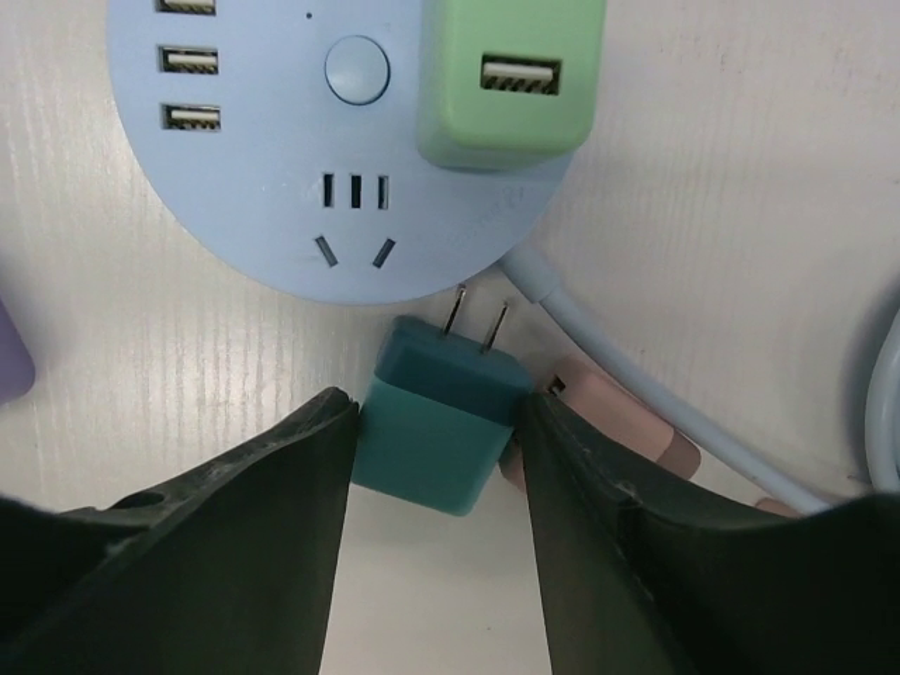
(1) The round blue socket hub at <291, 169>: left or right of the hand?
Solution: left
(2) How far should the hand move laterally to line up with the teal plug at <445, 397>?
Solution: 0.2 cm to the right
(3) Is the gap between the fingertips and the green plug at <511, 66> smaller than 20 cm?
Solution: yes
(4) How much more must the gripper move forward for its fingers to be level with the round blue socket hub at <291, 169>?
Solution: 2.9 cm
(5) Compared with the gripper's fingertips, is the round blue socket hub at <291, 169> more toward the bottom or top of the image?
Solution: top
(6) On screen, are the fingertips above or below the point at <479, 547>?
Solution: above
